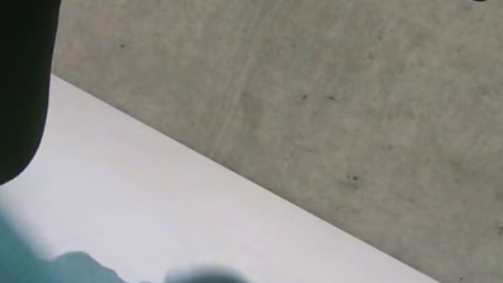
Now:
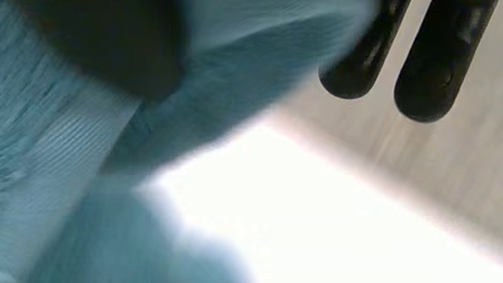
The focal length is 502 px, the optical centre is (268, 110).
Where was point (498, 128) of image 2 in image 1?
[311, 121]
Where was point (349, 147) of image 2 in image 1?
[187, 146]
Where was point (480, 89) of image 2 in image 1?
[295, 87]
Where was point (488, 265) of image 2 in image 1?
[304, 244]
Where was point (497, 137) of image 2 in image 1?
[311, 129]
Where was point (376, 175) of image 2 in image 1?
[211, 172]
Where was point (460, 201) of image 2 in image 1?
[286, 186]
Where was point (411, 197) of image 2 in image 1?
[241, 189]
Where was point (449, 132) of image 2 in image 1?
[272, 127]
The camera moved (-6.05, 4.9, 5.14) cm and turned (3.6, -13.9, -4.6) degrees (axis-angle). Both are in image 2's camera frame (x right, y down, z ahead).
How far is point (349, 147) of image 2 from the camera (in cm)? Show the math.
In image 1: (187, 146)
Lens distortion: small
Without the rotation = (187, 146) rotated by (-3.6, 13.9, 4.6) degrees = (305, 176)
Disparity in x = 305 - 349 = -44 px
Pixels from centre = 305 - 268 = 37 px
Depth = (focal length * move right - pixels from centre * move ahead) / disparity = (502 * (-6.05) - 37 * 5.14) / (-44) = (-3037.1 - 190.18) / (-44) = -3227.28 / (-44) = 73.3 cm
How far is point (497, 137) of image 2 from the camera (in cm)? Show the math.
In image 1: (311, 129)
Lens distortion: small
Without the rotation = (311, 129) rotated by (-3.6, 13.9, 4.6) degrees = (436, 171)
Disparity in x = 436 - 497 = -61 px
Pixels from centre = 436 - 268 = 168 px
Depth = (focal length * move right - pixels from centre * move ahead) / disparity = (502 * (-6.05) - 168 * 5.14) / (-61) = (-3037.1 - 863.52) / (-61) = -3900.62 / (-61) = 63.9 cm
